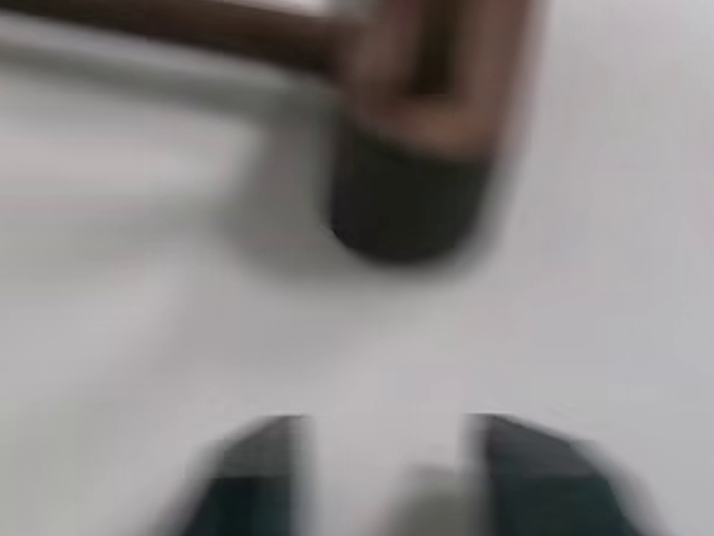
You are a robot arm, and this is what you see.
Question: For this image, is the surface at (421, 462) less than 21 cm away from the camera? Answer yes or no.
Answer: yes

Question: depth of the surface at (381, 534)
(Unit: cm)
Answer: 9.9 cm, roughly.

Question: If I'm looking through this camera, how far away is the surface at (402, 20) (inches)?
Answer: 5.1 in.

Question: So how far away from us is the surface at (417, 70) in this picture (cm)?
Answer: Somewhere near 12.1 cm.

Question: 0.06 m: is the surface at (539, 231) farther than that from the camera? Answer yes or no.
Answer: yes

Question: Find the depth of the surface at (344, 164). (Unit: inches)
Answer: Somewhere near 4.9 in.

